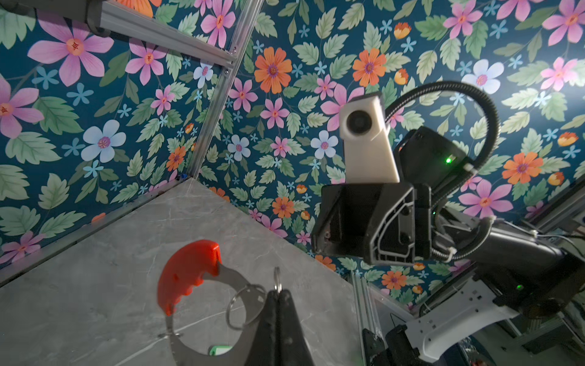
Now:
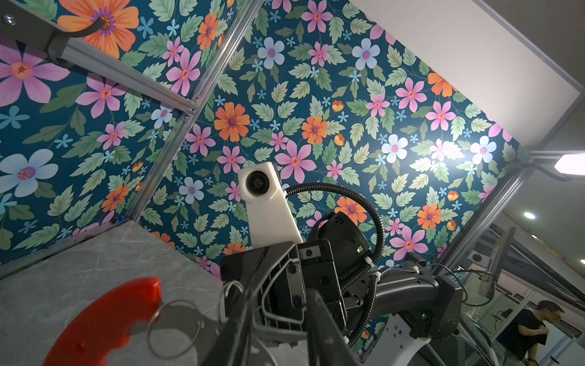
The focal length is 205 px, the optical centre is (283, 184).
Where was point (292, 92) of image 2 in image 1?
[341, 22]
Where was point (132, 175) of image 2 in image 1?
[186, 136]
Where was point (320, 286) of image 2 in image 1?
moved
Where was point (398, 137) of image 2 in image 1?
[490, 63]
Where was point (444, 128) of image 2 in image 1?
[573, 39]
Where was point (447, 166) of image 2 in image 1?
[566, 97]
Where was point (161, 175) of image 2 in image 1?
[211, 134]
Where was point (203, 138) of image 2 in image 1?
[245, 93]
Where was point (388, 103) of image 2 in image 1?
[479, 14]
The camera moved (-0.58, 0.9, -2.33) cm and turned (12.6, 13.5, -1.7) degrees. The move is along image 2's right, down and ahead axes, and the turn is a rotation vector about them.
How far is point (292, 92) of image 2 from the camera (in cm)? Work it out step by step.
Match in image 1: (341, 22)
Lens distortion: small, but non-square pixels can throw off triangulation
Depth ~ 66.2 cm
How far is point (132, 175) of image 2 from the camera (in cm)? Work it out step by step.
Match in image 1: (186, 136)
Lens distortion: small
Without the rotation = (186, 136) rotated by (-12.6, -13.5, 1.7) degrees = (124, 174)
Shift in x = 124 - 132 = -8 px, too small to triangulate
Depth ~ 59.7 cm
